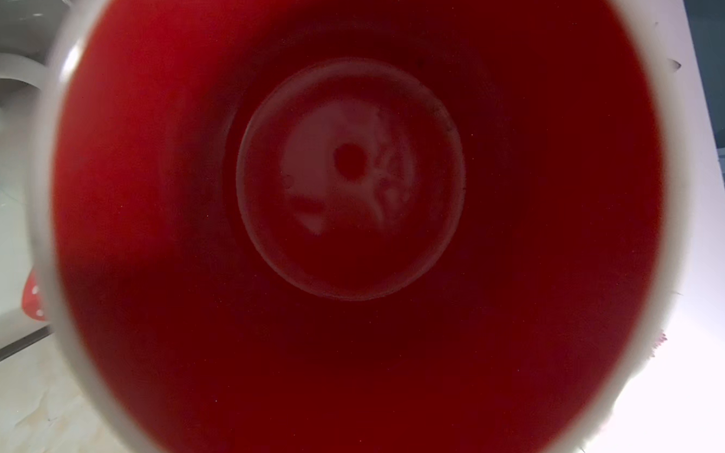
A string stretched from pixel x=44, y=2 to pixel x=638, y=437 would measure 1014 millimeters.
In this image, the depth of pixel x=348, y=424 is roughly 74 millimeters.
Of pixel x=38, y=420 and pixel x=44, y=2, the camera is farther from pixel x=38, y=420.
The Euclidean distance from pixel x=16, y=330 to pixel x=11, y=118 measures 135 millimeters.
